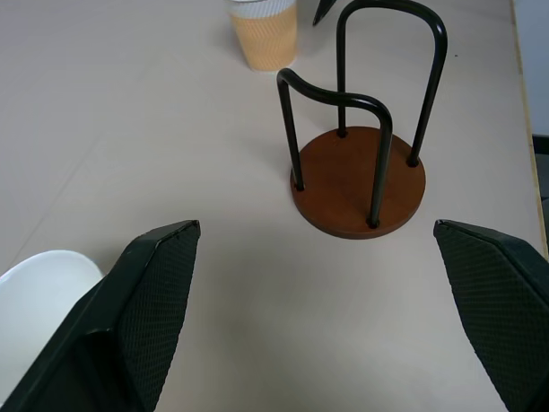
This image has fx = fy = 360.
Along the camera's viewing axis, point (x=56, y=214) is 32.5cm out.
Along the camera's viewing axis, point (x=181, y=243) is 9.0cm out.
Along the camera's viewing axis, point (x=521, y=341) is 6.6cm out.
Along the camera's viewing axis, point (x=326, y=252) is 26.0cm out.
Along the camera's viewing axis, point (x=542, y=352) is 6.1cm out.
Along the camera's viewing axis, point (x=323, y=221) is 26.4cm out.
